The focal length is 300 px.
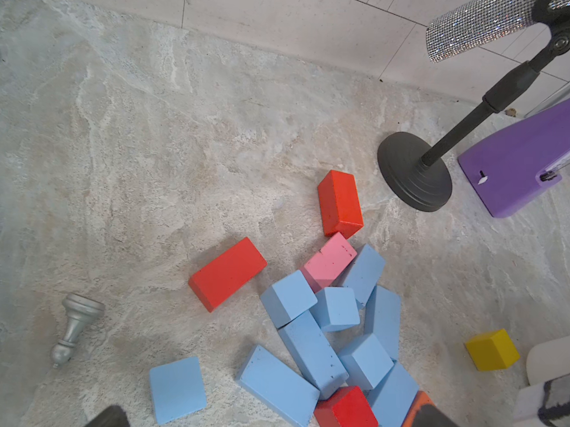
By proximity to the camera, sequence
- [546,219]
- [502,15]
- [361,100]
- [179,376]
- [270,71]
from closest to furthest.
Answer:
[179,376], [502,15], [270,71], [361,100], [546,219]

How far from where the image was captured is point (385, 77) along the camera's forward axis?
20.86 inches

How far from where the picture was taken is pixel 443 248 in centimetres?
36.8

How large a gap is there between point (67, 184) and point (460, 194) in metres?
0.46

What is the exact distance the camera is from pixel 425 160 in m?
0.39

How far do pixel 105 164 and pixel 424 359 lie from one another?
0.33 m

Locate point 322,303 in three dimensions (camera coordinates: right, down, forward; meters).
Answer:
(0.030, 0.070, 0.239)

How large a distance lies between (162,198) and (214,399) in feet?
0.50

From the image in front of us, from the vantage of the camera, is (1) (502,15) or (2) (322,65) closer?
(1) (502,15)

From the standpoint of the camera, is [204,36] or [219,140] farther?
[204,36]

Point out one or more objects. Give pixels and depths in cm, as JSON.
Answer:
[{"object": "flat blue block", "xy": [179, 388], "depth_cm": 16.4}, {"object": "silver chess pawn", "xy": [74, 331], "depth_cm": 17.2}]

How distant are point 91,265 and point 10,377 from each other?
2.90 inches

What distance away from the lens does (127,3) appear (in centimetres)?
35.1

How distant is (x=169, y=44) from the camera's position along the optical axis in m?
0.34

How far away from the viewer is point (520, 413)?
19.7 cm

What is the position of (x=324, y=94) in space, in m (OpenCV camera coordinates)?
(0.051, -0.145, 0.416)

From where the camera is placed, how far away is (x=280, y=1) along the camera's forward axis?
0.40m

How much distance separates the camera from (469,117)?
1.131ft
